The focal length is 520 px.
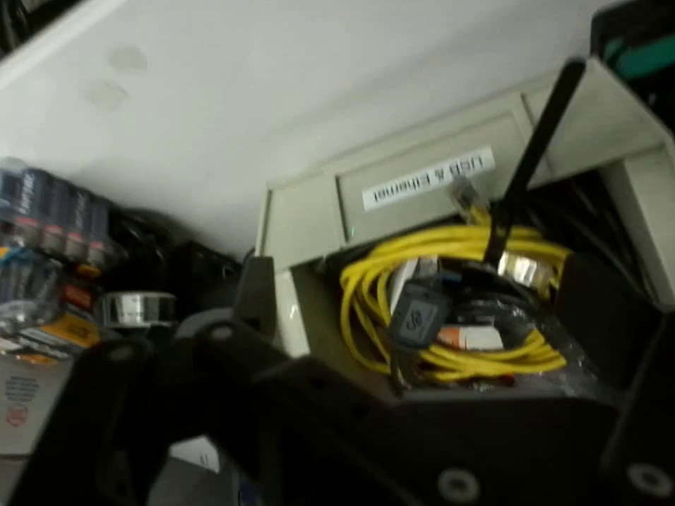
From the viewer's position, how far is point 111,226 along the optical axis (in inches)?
14.23

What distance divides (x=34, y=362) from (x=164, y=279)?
0.105m

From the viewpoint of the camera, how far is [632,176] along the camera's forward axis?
228 millimetres

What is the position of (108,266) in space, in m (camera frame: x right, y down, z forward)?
(-0.155, 0.009, 0.352)

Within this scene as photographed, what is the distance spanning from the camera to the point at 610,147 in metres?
0.229

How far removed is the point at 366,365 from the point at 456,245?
0.392ft

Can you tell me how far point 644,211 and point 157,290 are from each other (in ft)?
1.051

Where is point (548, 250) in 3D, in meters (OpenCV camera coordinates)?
(0.098, -0.001, 0.239)

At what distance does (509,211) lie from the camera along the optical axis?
23.7 cm

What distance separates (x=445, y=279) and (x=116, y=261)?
0.225m

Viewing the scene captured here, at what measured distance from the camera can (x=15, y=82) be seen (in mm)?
267

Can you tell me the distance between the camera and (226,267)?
1.436 ft

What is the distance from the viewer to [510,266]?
248mm

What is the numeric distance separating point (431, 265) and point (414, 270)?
1.1cm

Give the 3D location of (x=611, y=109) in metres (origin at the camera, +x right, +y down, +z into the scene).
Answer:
(0.126, -0.066, 0.237)

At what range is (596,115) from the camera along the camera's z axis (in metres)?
0.239

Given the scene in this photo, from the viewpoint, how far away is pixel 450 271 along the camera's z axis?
0.907 ft
